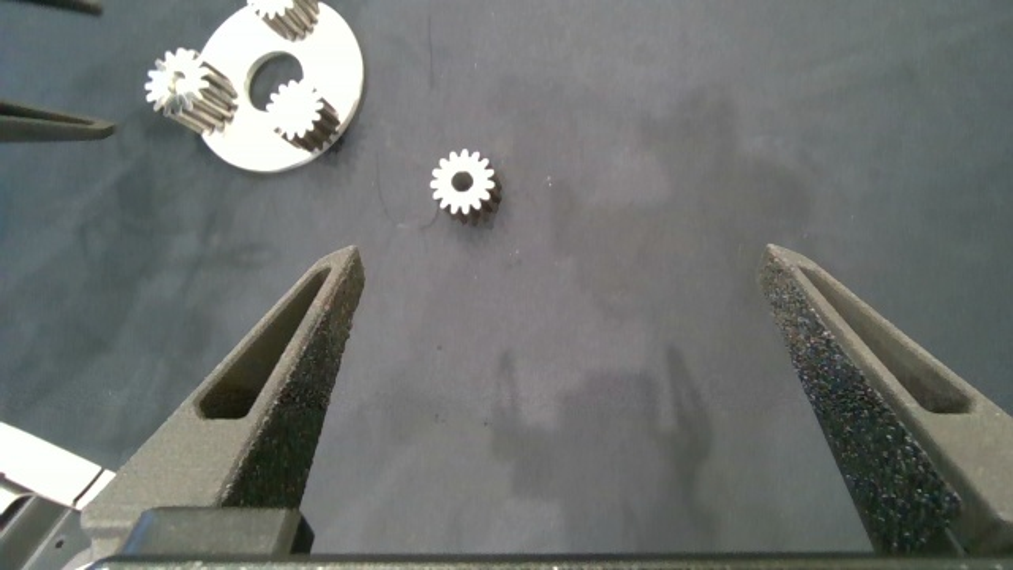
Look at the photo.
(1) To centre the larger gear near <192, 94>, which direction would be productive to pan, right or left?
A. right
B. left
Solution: B.
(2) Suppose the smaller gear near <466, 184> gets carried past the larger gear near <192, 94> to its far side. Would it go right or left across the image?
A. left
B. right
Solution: A.
